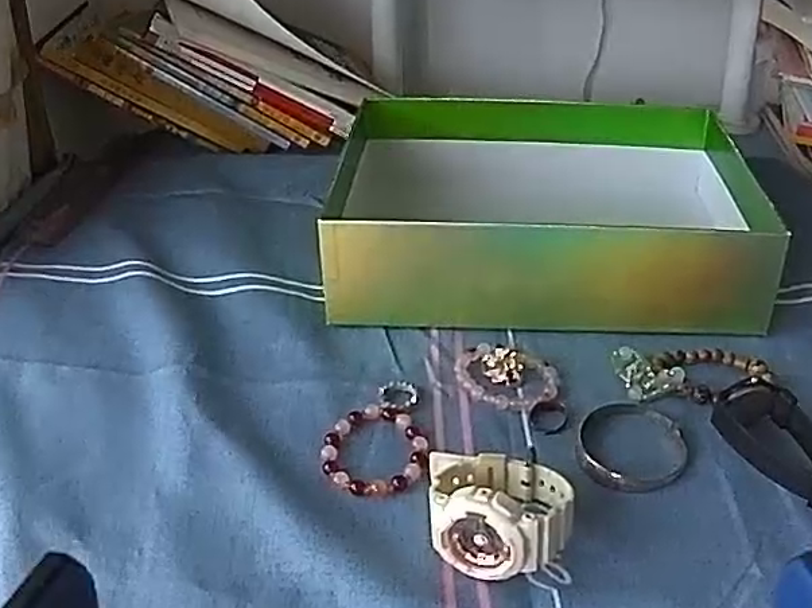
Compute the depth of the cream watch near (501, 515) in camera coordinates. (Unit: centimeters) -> 32.8 cm
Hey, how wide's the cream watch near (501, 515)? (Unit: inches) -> 2.3 in
